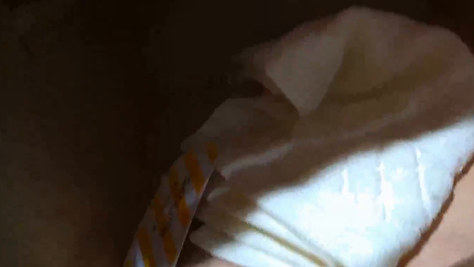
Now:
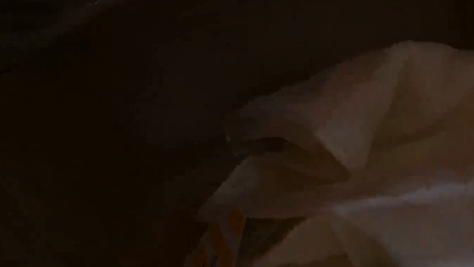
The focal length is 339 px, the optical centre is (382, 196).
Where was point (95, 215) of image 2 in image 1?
[119, 120]
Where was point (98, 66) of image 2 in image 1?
[121, 11]
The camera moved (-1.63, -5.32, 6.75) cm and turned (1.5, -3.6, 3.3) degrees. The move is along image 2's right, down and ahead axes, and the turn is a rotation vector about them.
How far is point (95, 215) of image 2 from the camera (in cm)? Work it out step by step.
Same point in image 1: (119, 120)
Lens distortion: too large to triangulate
Depth by eye ~ 18.7 cm
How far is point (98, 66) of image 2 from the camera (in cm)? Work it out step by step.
Same point in image 1: (121, 11)
Lens distortion: too large to triangulate
Depth by eye ~ 24.2 cm
